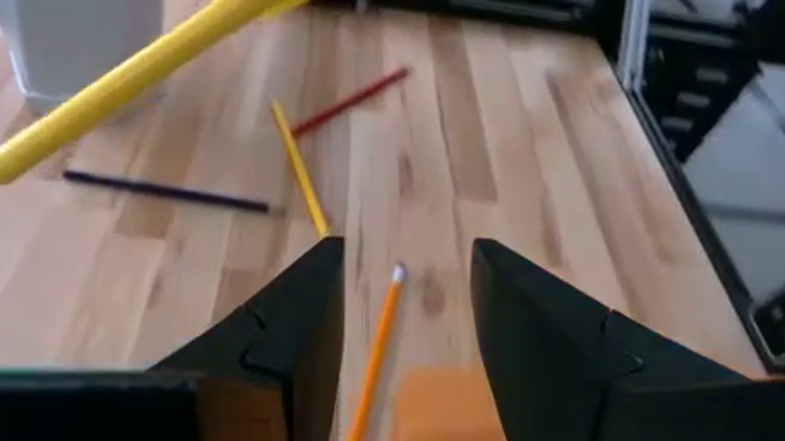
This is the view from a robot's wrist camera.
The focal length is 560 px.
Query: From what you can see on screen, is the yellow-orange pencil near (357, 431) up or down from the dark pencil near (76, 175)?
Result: Down
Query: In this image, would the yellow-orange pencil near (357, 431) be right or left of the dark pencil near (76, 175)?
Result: Right
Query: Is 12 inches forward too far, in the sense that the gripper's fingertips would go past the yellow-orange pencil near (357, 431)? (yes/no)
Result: Yes
